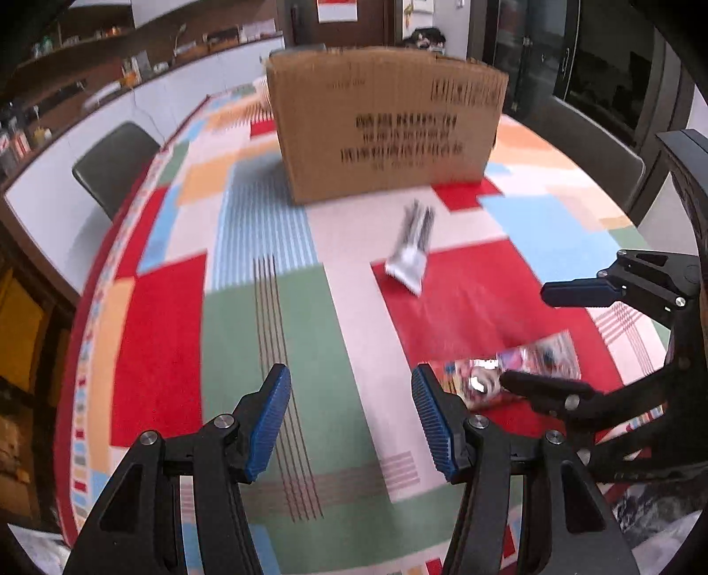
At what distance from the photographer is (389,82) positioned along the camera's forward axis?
17.0 cm

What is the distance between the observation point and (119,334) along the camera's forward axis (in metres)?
0.192

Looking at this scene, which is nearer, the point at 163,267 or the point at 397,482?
the point at 397,482

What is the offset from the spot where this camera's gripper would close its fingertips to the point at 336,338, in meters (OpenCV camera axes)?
(-0.009, -0.009, 0.059)

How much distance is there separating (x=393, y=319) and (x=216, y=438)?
15.0 cm

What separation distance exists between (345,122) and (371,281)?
0.141 metres

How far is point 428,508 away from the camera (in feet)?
0.402

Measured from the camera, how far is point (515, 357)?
15.8 cm

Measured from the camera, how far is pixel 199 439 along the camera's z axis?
0.212 ft

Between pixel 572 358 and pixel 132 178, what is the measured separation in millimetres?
1036

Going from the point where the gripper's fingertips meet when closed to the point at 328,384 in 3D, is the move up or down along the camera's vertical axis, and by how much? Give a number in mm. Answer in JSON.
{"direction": "down", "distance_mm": 20}

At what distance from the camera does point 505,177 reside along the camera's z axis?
0.307m

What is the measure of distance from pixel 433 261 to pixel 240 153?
35.4 centimetres

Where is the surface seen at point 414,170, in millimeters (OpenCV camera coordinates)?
(67, -138, 259)

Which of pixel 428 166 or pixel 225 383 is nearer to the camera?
pixel 225 383

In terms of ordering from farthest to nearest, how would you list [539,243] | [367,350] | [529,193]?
[529,193] > [539,243] > [367,350]

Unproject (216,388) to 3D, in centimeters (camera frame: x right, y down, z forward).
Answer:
(-9.5, 6.2, 17.0)

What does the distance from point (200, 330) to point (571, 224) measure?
429 millimetres

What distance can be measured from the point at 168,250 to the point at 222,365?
168mm

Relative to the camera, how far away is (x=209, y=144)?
1.359ft

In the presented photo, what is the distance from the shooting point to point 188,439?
6.9 cm

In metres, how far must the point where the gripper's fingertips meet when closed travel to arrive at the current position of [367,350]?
0.054

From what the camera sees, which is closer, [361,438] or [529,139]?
[361,438]

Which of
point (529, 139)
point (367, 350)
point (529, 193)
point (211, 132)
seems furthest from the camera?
point (211, 132)

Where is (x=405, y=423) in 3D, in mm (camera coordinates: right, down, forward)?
(34, 76, 155)

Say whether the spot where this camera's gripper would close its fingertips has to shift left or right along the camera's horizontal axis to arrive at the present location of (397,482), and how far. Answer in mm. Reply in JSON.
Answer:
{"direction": "right", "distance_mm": 28}

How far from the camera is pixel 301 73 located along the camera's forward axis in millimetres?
151
